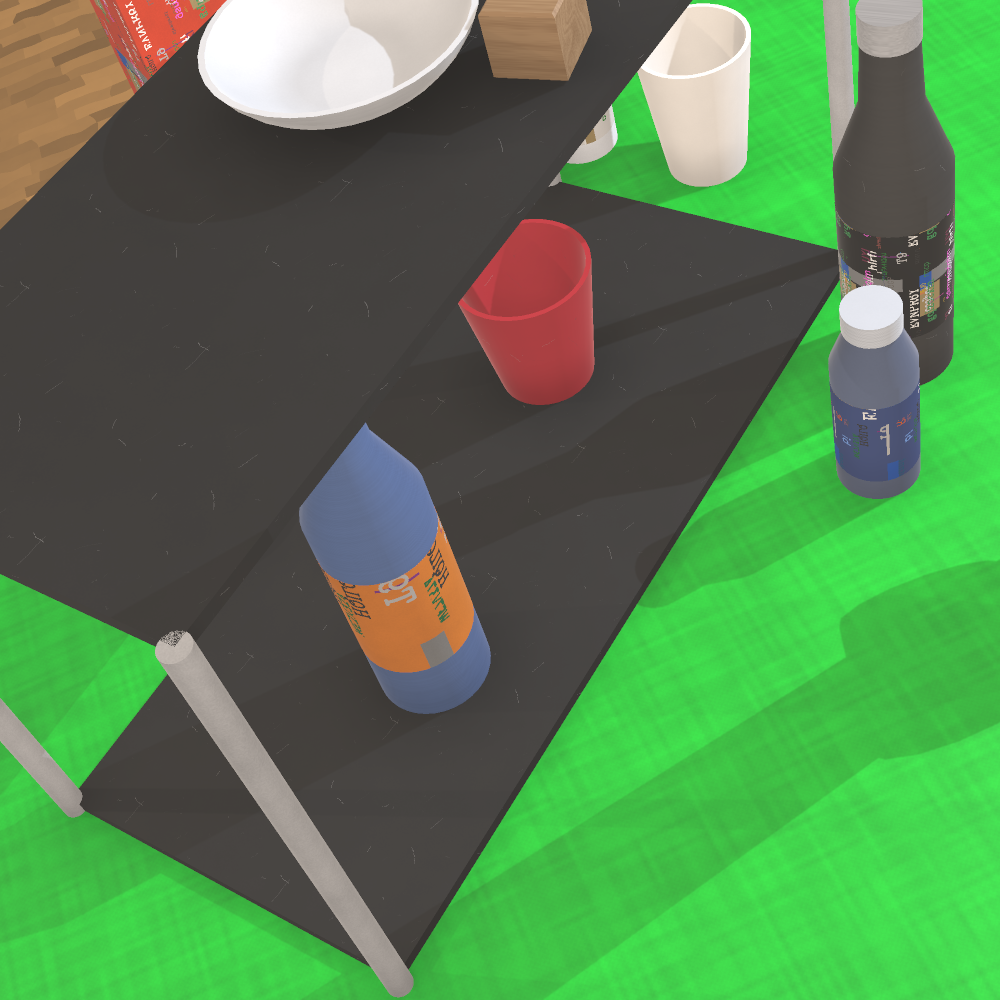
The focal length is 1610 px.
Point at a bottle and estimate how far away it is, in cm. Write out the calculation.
Location: (898, 183)
Edges: (834, 193), (954, 193)
Size in pixels = 954 - 834 = 120 px
Physical size ≈ 5.9 cm
Depth = focal length * physical size / size in pixels = 1610 * 5.9 / 120 = 79.2 cm
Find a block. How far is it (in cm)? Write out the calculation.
Location: (534, 37)
Edges: (484, 40), (586, 40)
Size in pixels = 586 - 484 = 102 px
Physical size ≈ 4.3 cm
Depth = focal length * physical size / size in pixels = 1610 * 4.3 / 102 = 67.9 cm
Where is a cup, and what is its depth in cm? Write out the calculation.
Location: (705, 100)
Edges: (644, 93), (748, 96)
Size in pixels = sqrt((748 - 644)^2 + (96 - 93)^2) = 104 px
Physical size ≈ 6.4 cm
Depth = focal length * physical size / size in pixels = 1610 * 6.4 / 104 = 99.1 cm
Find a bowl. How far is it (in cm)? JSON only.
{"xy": [329, 56], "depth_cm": 70.4}
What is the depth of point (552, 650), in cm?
83.1
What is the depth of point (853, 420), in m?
0.813
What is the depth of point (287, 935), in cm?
77.2
